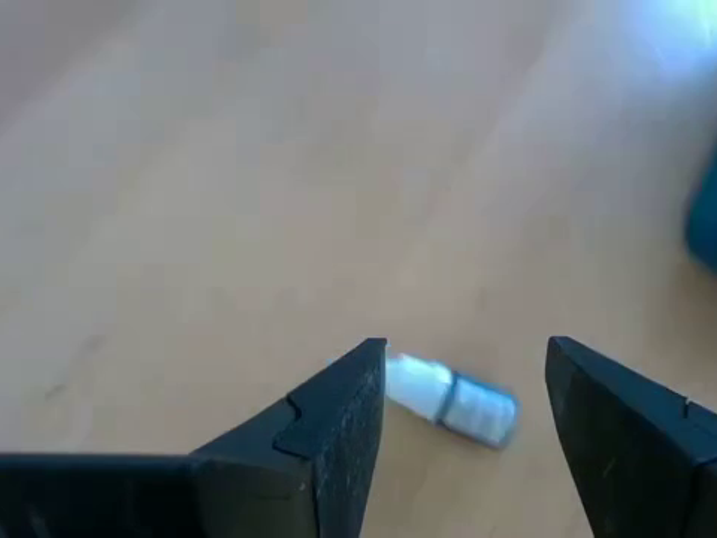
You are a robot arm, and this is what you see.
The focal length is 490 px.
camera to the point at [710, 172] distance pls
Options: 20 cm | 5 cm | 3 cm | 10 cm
20 cm
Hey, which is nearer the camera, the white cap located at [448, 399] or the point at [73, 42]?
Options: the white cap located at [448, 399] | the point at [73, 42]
the white cap located at [448, 399]
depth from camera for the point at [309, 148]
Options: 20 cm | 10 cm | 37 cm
20 cm
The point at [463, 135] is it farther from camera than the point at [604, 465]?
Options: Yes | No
Yes
